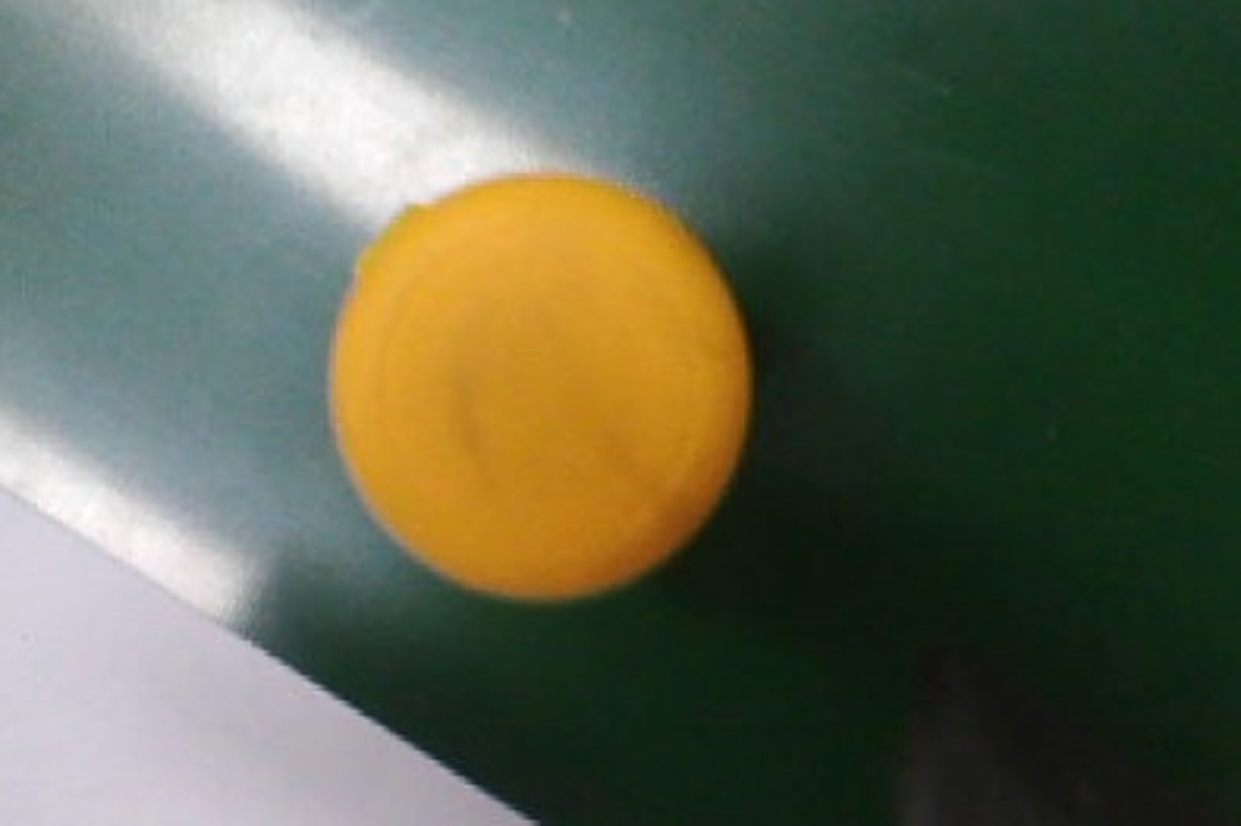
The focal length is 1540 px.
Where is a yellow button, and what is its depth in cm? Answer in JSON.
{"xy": [535, 384], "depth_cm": 15.5}
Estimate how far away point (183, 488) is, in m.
0.217
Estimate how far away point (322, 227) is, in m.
0.213
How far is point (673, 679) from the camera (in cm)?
21.1
